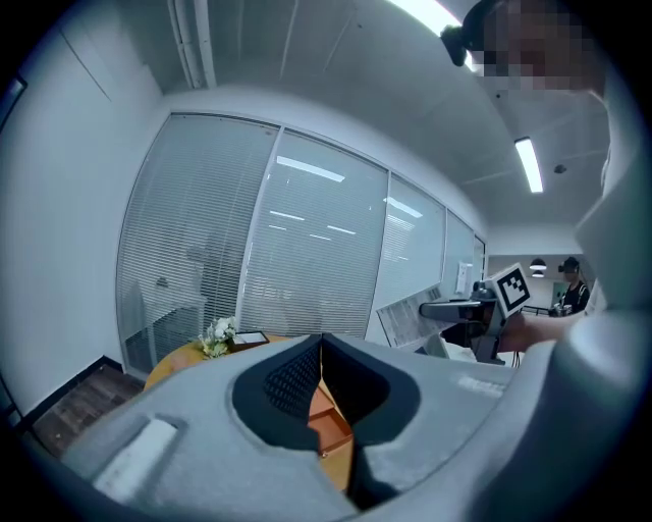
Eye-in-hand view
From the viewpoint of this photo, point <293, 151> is 1.2 meters away.
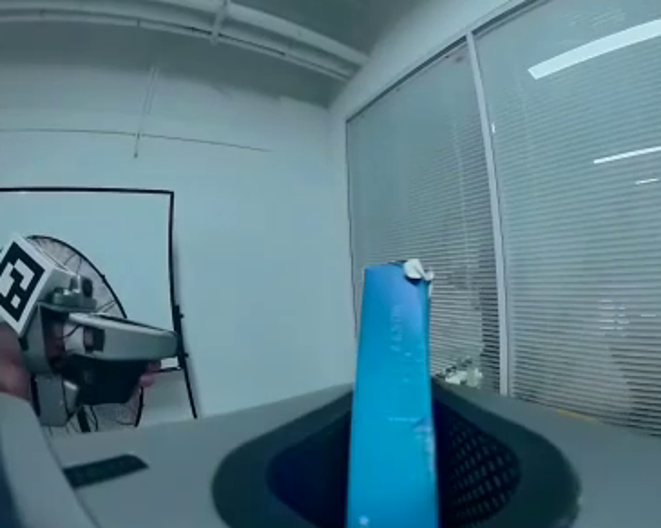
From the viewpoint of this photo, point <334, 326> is 2.1 meters away.
